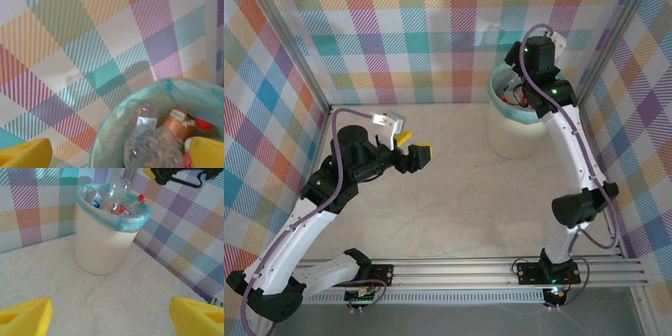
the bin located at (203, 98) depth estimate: 26 cm.
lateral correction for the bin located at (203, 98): Right.
